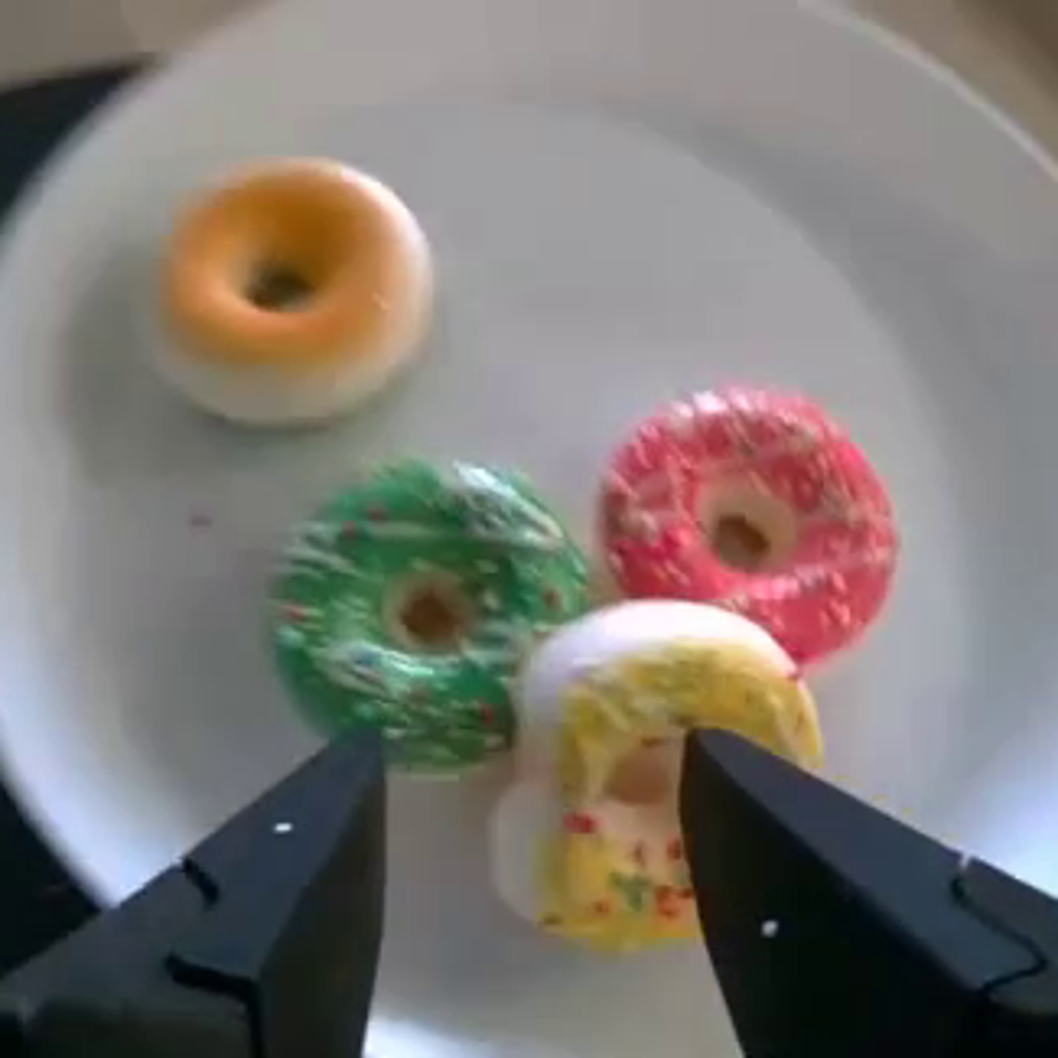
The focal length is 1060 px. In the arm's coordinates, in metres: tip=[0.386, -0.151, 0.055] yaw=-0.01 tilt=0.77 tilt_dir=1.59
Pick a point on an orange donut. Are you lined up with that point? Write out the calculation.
Orange donut: at (294, 288)
Where the gripper would land if lowered straight down: (532, 835)
Gap right in the picture ≈ -0.039 m
Gap up in the picture ≈ 0.096 m
Picture right, in the arm's axes = (cos(yaw), sin(yaw)) = (cos(-0.01), sin(-0.01)) = (1.000, -0.010)
Picture up, in the arm's axes = (-sin(yaw), cos(yaw)) = (0.010, 1.000)
Move = gap right * picture right + gap up * picture up = -0.039 * (1.000, -0.010) + 0.096 * (0.010, 1.000) = (-0.038, 0.096) m
Target = tip + move = (0.386, -0.151) + (-0.038, 0.096) = (0.348, -0.055) m
Distance to move = sqrt((-0.038)^2 + 0.096^2) = 0.103 m
Lined up (within 0.02 m)? 0.103 >= 0.02, so no
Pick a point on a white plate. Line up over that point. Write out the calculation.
White plate: at (1020, 424)
Where the gripper would land if lowered straight down: (532, 835)
Gap right in the picture ≈ 0.084 m
Gap up in the picture ≈ 0.070 m
Picture right, in the arm's axes = (cos(yaw), sin(yaw)) = (cos(-0.01), sin(-0.01)) = (1.000, -0.010)
Picture up, in the arm's axes = (-sin(yaw), cos(yaw)) = (0.010, 1.000)
Move = gap right * picture right + gap up * picture up = 0.084 * (1.000, -0.010) + 0.070 * (0.010, 1.000) = (0.085, 0.069) m
Target = tip + move = (0.386, -0.151) + (0.085, 0.069) = (0.471, -0.082) m
Distance to move = sqrt(0.085^2 + 0.069^2) = 0.109 m
Lined up before the move (within 0.02 m)? 0.109 >= 0.02, so no
